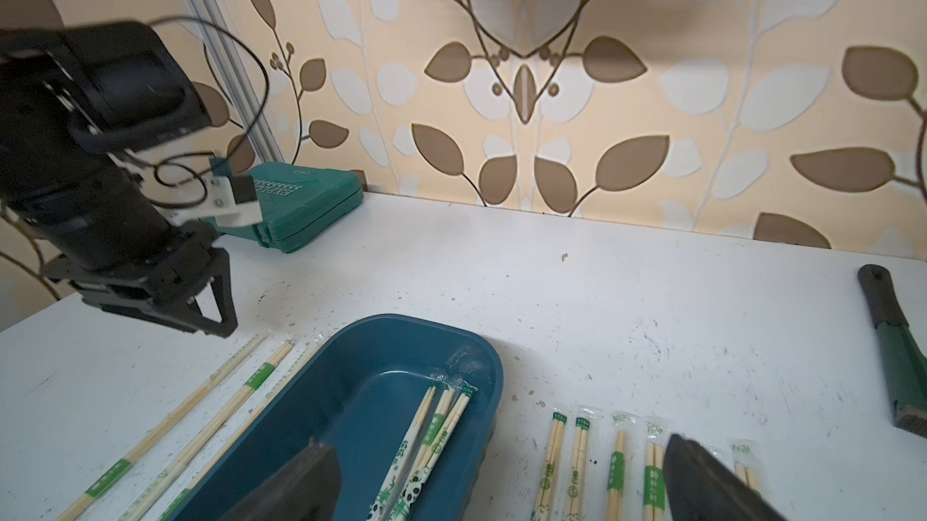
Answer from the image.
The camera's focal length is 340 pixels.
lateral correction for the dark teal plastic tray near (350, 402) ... Left 14 cm.
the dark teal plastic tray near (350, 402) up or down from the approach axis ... Down.
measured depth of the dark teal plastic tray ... 32 cm.
